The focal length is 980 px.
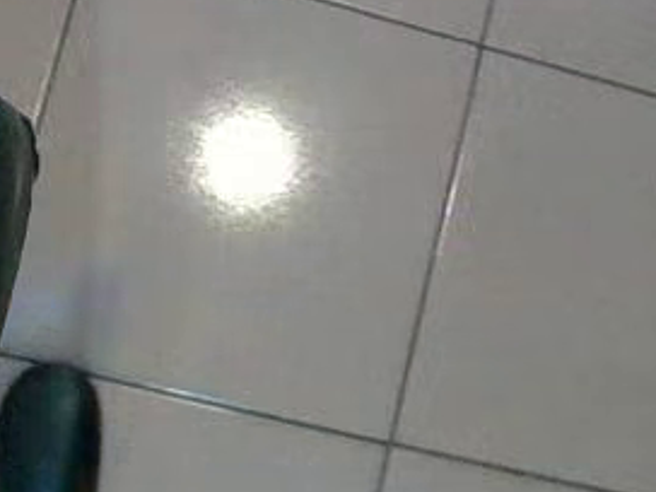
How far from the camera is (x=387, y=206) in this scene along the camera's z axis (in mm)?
699

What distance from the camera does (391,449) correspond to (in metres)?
0.70

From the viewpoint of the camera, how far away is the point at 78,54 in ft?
2.16

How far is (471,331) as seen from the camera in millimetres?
711

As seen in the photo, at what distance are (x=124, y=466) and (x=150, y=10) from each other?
1.008 feet

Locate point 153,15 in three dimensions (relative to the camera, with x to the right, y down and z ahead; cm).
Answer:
(-12.2, -16.0, 66.6)

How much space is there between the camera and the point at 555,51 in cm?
72.2

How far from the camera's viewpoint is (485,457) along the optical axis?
2.344 ft

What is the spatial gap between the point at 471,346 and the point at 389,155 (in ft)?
0.48

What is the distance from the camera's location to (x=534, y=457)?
72.1cm

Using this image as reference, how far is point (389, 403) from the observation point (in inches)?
27.59

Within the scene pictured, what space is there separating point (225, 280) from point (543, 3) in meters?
0.31

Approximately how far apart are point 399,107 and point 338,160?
0.06m

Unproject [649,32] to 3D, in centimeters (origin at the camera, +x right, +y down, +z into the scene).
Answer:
(24.4, -16.2, 73.8)

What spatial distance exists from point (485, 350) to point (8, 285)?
63.7cm

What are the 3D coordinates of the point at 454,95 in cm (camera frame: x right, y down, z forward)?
(9.2, -11.0, 70.8)

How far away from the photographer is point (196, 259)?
26.50 inches

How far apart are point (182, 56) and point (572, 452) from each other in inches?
15.44
